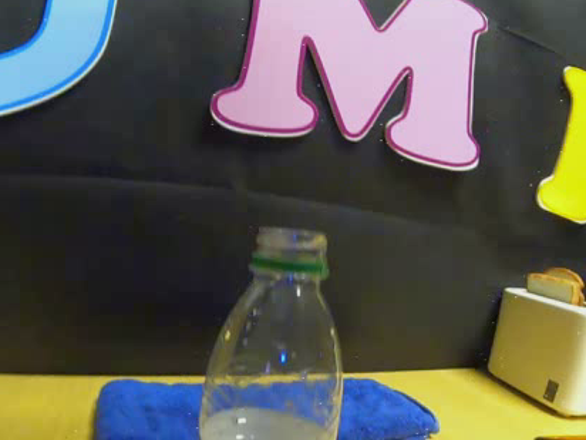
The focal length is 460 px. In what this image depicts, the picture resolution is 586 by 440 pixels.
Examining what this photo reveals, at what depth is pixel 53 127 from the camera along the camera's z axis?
0.384 meters

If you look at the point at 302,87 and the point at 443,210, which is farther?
the point at 443,210

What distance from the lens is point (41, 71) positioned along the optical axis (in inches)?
14.34

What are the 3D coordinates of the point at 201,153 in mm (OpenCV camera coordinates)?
(-86, -77, 441)

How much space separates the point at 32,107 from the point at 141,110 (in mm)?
104

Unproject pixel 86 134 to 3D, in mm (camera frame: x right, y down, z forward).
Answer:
(-187, -102, 397)

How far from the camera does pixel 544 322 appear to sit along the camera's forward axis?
22.34 inches

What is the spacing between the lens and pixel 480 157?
22.52 inches

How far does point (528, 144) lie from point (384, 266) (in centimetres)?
32.0

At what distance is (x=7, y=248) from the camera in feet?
1.287

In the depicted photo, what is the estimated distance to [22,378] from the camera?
43.0 cm

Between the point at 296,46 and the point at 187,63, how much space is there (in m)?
0.115

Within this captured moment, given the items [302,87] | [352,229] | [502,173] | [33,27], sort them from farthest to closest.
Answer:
[502,173] → [352,229] → [302,87] → [33,27]

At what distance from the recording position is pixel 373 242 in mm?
536

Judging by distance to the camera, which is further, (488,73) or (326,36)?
(488,73)

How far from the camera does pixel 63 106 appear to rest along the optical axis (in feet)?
1.257

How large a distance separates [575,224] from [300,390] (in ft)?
2.334

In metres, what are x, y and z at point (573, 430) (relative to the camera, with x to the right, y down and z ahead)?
(0.387, 0.264, 0.456)

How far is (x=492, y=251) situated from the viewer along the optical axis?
2.020 feet

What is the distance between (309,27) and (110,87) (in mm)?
218

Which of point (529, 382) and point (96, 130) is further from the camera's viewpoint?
point (529, 382)

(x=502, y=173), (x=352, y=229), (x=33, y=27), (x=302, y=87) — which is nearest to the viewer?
(x=33, y=27)

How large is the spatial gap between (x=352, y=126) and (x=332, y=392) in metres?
0.385
